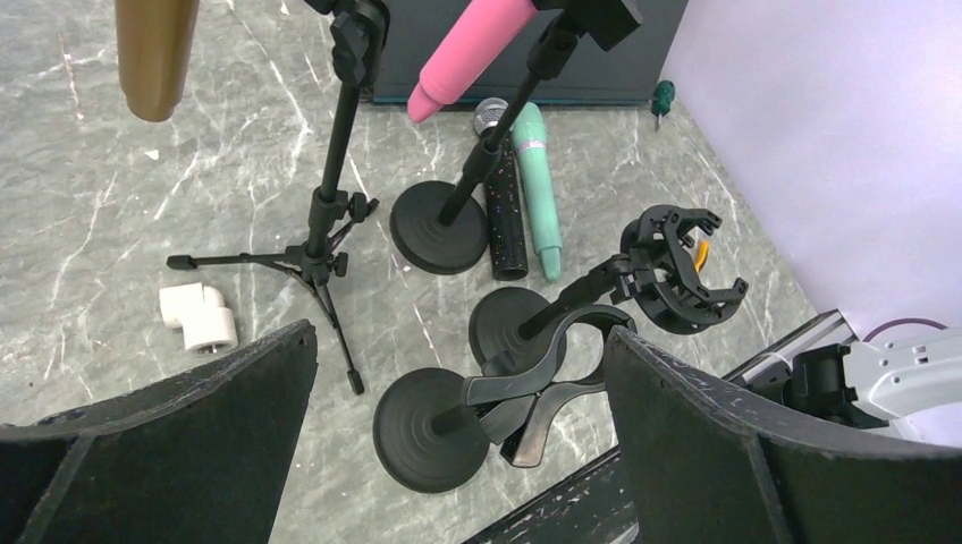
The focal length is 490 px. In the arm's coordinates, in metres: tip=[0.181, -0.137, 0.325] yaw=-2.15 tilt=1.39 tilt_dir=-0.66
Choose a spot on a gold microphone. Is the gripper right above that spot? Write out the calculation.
Gold microphone: pixel (145, 51)
Where the gripper would land: (323, 456)
Gap right in the picture ≈ -0.141 m
Gap up in the picture ≈ 0.157 m
Picture right, in the arm's axes = (cos(yaw), sin(yaw)) = (cos(-2.15), sin(-2.15)) = (-0.547, -0.837)
Picture up, in the arm's axes = (-sin(yaw), cos(yaw)) = (0.837, -0.547)
Move = gap right × picture right + gap up × picture up = -0.141 × (-0.547, -0.837) + 0.157 × (0.837, -0.547) = (0.209, 0.032) m
New position = tip + move = (0.181, -0.137) + (0.209, 0.032) = (0.390, -0.105) m
Distance to move = √(0.209² + 0.032²) = 0.211 m
Lined up (within 0.02 m)? 0.211 ≥ 0.02, so no
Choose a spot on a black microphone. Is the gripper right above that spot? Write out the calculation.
Black microphone: pixel (503, 197)
Where the gripper would land: (323, 456)
Gap right in the picture ≈ 0.149 m
Gap up in the picture ≈ 0.282 m
Picture right, in the arm's axes = (cos(yaw), sin(yaw)) = (cos(-2.15), sin(-2.15)) = (-0.547, -0.837)
Picture up, in the arm's axes = (-sin(yaw), cos(yaw)) = (0.837, -0.547)
Move = gap right × picture right + gap up × picture up = 0.149 × (-0.547, -0.837) + 0.282 × (0.837, -0.547) = (0.155, -0.279) m
New position = tip + move = (0.181, -0.137) + (0.155, -0.279) = (0.336, -0.416) m
Distance to move = √(0.155² + (-0.279)²) = 0.319 m
Lined up (within 0.02 m)? 0.319 ≥ 0.02, so no
